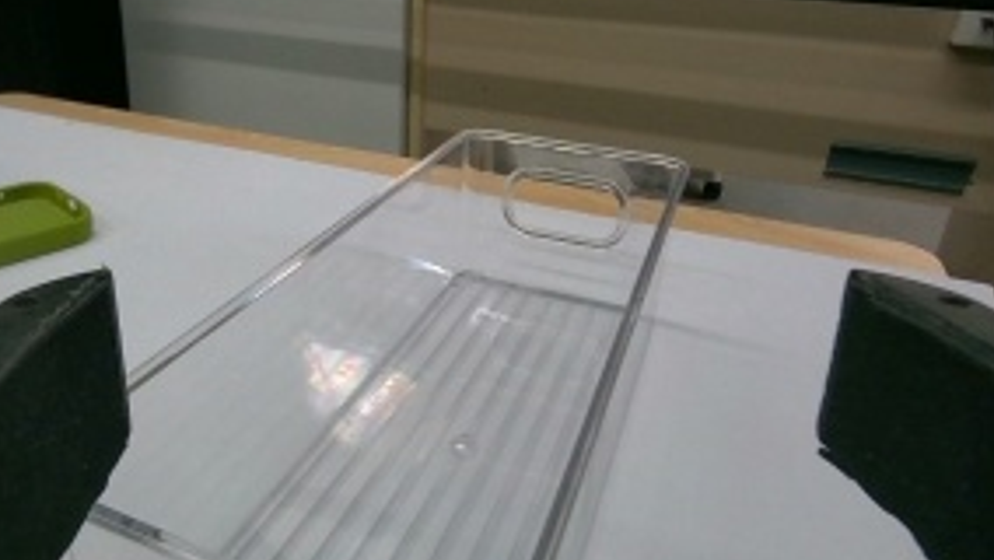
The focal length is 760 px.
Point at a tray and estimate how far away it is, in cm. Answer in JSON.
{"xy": [341, 516], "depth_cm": 22.7}
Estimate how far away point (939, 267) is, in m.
0.445
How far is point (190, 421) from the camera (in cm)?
19.0
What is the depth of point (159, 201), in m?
0.452
